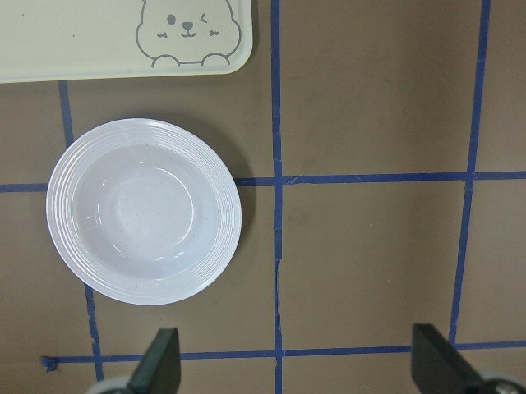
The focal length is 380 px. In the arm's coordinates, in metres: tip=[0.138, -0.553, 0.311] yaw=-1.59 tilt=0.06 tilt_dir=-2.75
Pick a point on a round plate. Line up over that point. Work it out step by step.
Round plate: pixel (143, 207)
Spot straight below the gripper: (269, 202)
Offset right in the image: about -0.152 m
Offset up in the image: about -0.001 m
Image right, in the arm's axes = (cos(yaw), sin(yaw)) = (cos(-1.59), sin(-1.59)) = (-0.019, -1.000)
Image up, in the arm's axes = (-sin(yaw), cos(yaw)) = (1.000, -0.019)
Move = offset right * image right + offset up * image up = -0.152 * (-0.019, -1.000) + (-0.001) * (1.000, -0.019) = (0.002, 0.152) m
New position = tip + move = (0.138, -0.553) + (0.002, 0.152) = (0.140, -0.401) m
Distance to move = sqrt(0.002^2 + 0.152^2) = 0.152 m
Lined up to begin with (within 0.02 m)? 0.152 >= 0.02, so no
